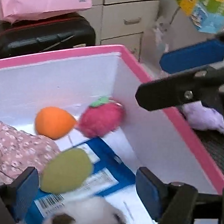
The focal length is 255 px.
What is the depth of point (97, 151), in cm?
30.1
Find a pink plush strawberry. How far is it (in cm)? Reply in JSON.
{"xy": [104, 120], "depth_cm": 29.7}
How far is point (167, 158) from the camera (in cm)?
23.9
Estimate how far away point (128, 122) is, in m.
0.312
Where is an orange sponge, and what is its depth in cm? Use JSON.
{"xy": [54, 122], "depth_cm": 30.5}
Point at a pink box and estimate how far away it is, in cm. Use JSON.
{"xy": [33, 60], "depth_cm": 27.2}
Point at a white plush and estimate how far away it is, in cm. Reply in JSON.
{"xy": [84, 221], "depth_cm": 17.8}
